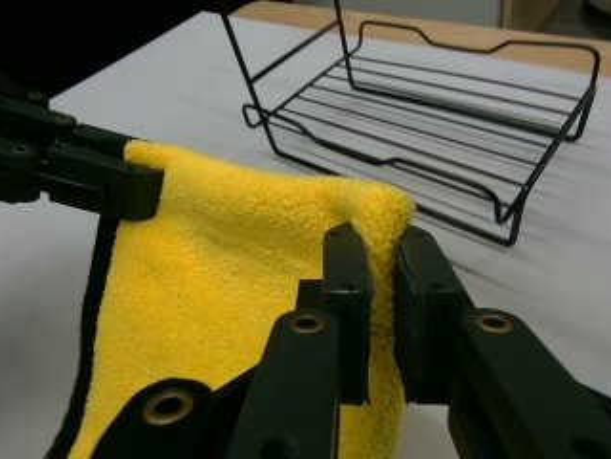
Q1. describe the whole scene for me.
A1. a fluffy yellow cloth with a dark edge is being held by two black grippers, one at the left and one in the foreground. behind it, a black wire rack sits on a white surface. there's a strip of wood-coloured surface at the back and a dark area in the upper left.

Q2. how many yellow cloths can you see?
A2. there's just one yellow cloth.

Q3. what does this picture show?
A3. black robot grippers are holding up a fuzzy yellow cloth in front of a black wire rack on a white surface.

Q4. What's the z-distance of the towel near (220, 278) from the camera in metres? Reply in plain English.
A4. The distance from the camera to the towel near (220, 278) is 0.136 metres.

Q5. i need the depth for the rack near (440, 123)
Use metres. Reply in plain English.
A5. The depth at the rack near (440, 123) is 0.319 metres.

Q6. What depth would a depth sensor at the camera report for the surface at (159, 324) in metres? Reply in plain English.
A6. The distance between the camera and the surface at (159, 324) comes out to 0.133 metres.

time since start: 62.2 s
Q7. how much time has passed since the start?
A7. 62.2 seconds have passed since the start.

